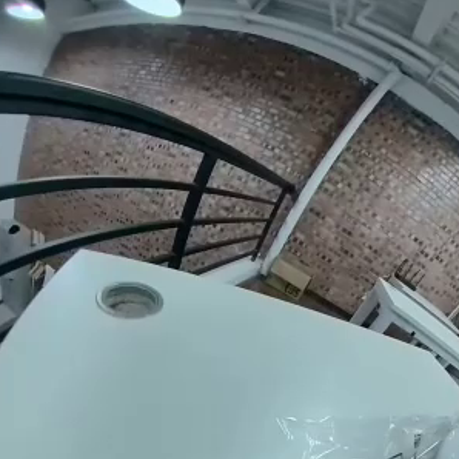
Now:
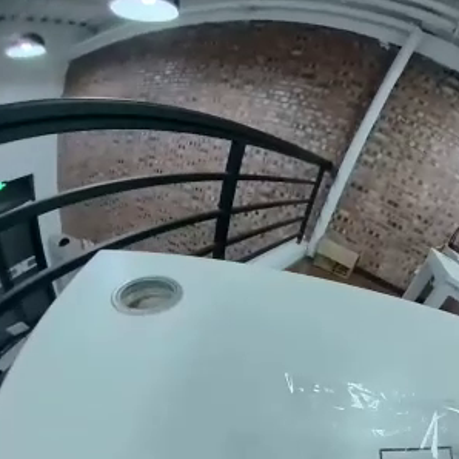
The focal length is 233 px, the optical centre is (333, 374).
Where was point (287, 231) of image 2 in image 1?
[242, 248]
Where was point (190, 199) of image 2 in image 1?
[149, 202]
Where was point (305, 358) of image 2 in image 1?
[273, 370]
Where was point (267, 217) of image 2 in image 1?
[224, 232]
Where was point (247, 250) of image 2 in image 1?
[200, 262]
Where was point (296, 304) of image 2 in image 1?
[263, 322]
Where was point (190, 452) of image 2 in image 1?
[182, 443]
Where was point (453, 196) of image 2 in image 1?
[403, 230]
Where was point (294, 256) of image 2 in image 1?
[248, 273]
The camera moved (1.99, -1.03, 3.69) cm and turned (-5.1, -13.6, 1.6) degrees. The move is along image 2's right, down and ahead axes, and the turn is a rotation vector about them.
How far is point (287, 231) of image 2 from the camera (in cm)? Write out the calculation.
Match in image 1: (242, 248)
Lens distortion: too large to triangulate
Depth ≈ 229.8 cm
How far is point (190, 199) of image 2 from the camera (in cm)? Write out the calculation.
Match in image 1: (149, 202)
Lens distortion: too large to triangulate
Depth ≈ 218.4 cm
